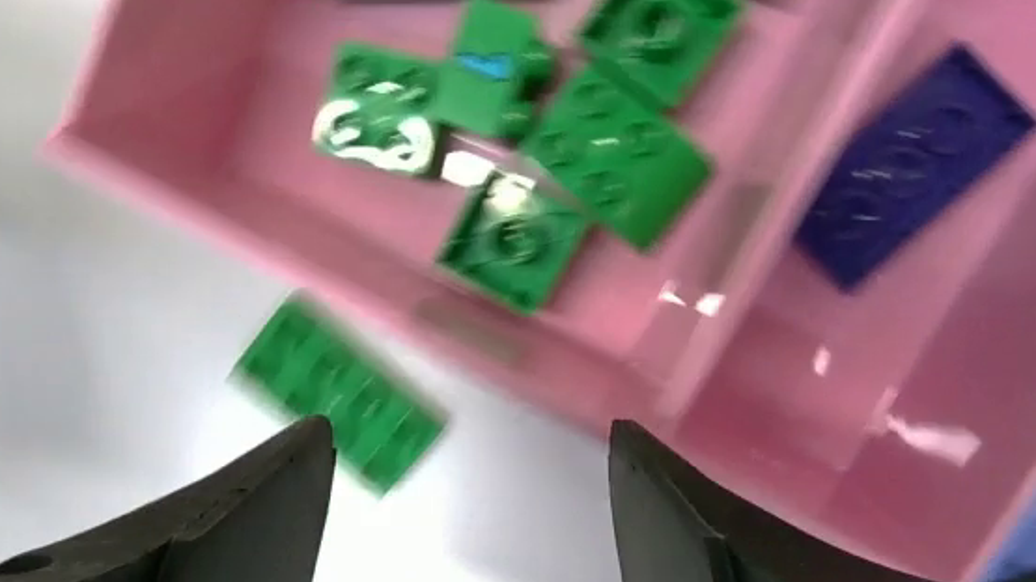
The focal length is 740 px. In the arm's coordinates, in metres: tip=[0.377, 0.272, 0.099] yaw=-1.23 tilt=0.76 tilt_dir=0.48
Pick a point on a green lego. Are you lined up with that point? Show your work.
Green lego: pixel (336, 388)
Where the gripper would land, going straight down: (513, 374)
Gap right in the picture ≈ -0.054 m
Gap up in the picture ≈ -0.005 m
Picture right, in the arm's axes = (cos(yaw), sin(yaw)) = (cos(-1.23), sin(-1.23)) = (0.334, -0.942)
Picture up, in the arm's axes = (-sin(yaw), cos(yaw)) = (0.942, 0.334)
Move = gap right × picture right + gap up × picture up = -0.054 × (0.334, -0.942) + (-0.005) × (0.942, 0.334) = (-0.023, 0.049) m
New position = tip + move = (0.377, 0.272) + (-0.023, 0.049) = (0.354, 0.321) m
Length of the move = √((-0.023)² + 0.049²) = 0.054 m
Lined up (within 0.02 m)? 0.054 ≥ 0.02, so no
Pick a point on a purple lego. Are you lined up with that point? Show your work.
Purple lego: pixel (906, 165)
Where the gripper would land, going straight down: (513, 374)
Gap right in the picture ≈ 0.106 m
Gap up in the picture ≈ 0.061 m
Picture right, in the arm's axes = (cos(yaw), sin(yaw)) = (cos(-1.23), sin(-1.23)) = (0.334, -0.942)
Picture up, in the arm's axes = (-sin(yaw), cos(yaw)) = (0.942, 0.334)
Move = gap right × picture right + gap up × picture up = 0.106 × (0.334, -0.942) + 0.061 × (0.942, 0.334) = (0.093, -0.079) m
New position = tip + move = (0.377, 0.272) + (0.093, -0.079) = (0.470, 0.193) m
Length of the move = √(0.093² + (-0.079)²) = 0.122 m
Lined up (within 0.02 m)? 0.122 ≥ 0.02, so no
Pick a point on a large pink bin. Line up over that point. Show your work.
Large pink bin: pixel (182, 124)
Where the gripper would land, going straight down: (513, 374)
Gap right in the picture ≈ -0.089 m
Gap up in the picture ≈ 0.072 m
Picture right, in the arm's axes = (cos(yaw), sin(yaw)) = (cos(-1.23), sin(-1.23)) = (0.334, -0.942)
Picture up, in the arm's axes = (-sin(yaw), cos(yaw)) = (0.942, 0.334)
Move = gap right × picture right + gap up × picture up = -0.089 × (0.334, -0.942) + 0.072 × (0.942, 0.334) = (0.038, 0.108) m
New position = tip + move = (0.377, 0.272) + (0.038, 0.108) = (0.415, 0.380) m
Length of the move = √(0.038² + 0.108²) = 0.114 m
Lined up already (within 0.02 m)? 0.114 ≥ 0.02, so no
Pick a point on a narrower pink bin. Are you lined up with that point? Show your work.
Narrower pink bin: pixel (818, 403)
Where the gripper would land, going straight down: (513, 374)
Gap right in the picture ≈ 0.091 m
Gap up in the picture ≈ -0.007 m
Picture right, in the arm's axes = (cos(yaw), sin(yaw)) = (cos(-1.23), sin(-1.23)) = (0.334, -0.942)
Picture up, in the arm's axes = (-sin(yaw), cos(yaw)) = (0.942, 0.334)
Move = gap right × picture right + gap up × picture up = 0.091 × (0.334, -0.942) + (-0.007) × (0.942, 0.334) = (0.024, -0.088) m
New position = tip + move = (0.377, 0.272) + (0.024, -0.088) = (0.401, 0.184) m
Length of the move = √(0.024² + (-0.088)²) = 0.091 m
Lined up (within 0.02 m)? 0.091 ≥ 0.02, so no
